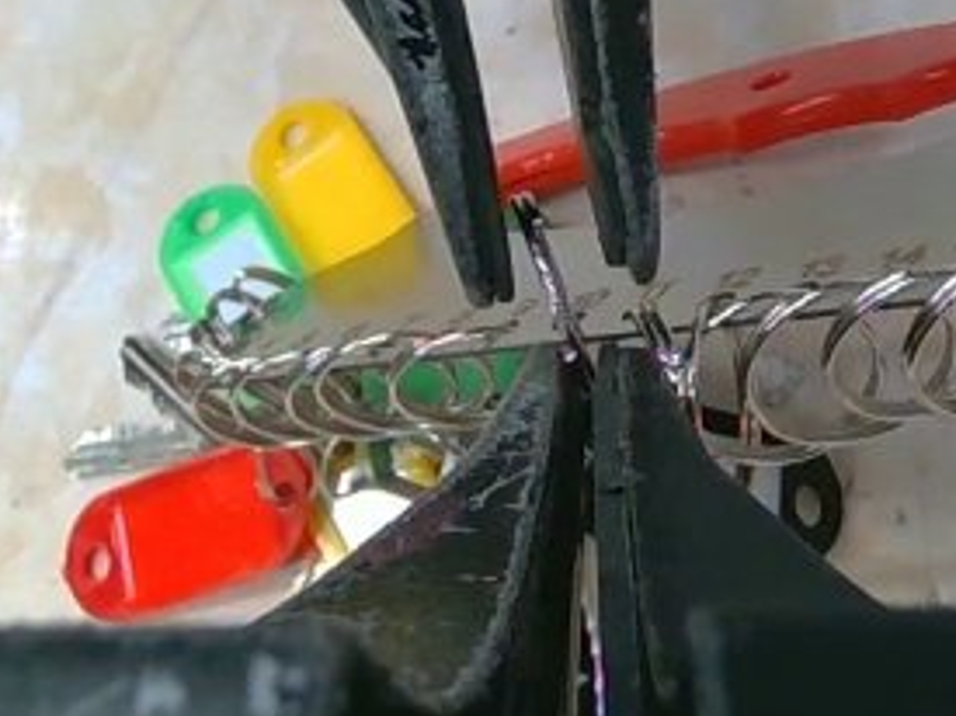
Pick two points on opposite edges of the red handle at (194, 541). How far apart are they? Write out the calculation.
Actual size ~ 2.0 cm
Endpoints: (168, 471), (212, 588)
Size in pixels = sqrt((212 - 168)**2 + (588 - 471)**2) = 125 px
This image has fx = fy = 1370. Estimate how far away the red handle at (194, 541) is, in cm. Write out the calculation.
Depth = focal length * actual size / size in pixels = 1370 * 2.0 / 125 = 21.9 cm
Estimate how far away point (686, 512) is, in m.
0.097
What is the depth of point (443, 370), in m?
0.169
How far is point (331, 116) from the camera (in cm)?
25.3
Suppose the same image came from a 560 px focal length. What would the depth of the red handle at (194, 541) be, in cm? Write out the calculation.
Depth = focal length * actual size / size in pixels = 560 * 2.0 / 125 = 9.0 cm
